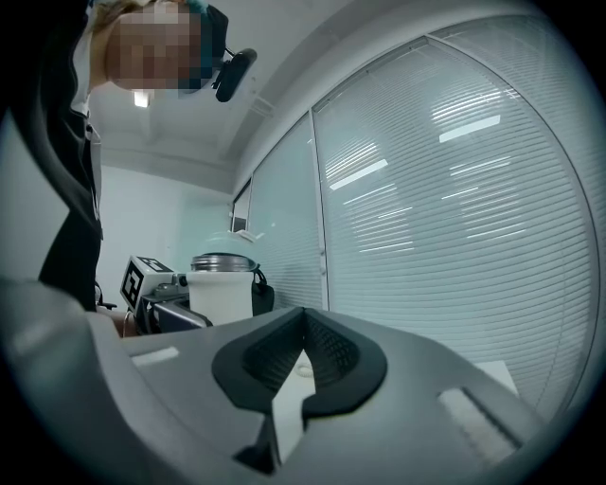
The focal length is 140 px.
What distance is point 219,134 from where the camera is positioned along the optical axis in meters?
2.03

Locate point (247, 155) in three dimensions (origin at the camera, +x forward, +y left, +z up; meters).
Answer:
(2.132, 0.992, 1.408)

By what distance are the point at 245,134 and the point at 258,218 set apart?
78.36 inches

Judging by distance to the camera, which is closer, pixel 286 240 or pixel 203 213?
pixel 286 240

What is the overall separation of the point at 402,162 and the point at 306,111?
1.04 meters

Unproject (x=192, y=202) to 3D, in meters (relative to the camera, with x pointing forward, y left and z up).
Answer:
(1.905, 1.816, 0.585)

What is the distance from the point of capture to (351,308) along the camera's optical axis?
0.54 meters

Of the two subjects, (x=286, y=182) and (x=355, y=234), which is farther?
(x=286, y=182)

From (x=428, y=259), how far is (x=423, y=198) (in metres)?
0.20

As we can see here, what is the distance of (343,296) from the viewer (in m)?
0.58

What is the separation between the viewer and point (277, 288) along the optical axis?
0.95m

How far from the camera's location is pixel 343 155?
2.238ft

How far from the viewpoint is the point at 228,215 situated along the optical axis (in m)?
2.28

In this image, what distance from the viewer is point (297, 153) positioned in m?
1.00

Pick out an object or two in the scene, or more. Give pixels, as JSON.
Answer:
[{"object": "bottle", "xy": [219, 290]}]

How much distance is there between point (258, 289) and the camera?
72.7cm

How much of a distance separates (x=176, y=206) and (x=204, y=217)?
48.8cm

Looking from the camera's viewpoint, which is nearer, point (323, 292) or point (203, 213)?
point (323, 292)
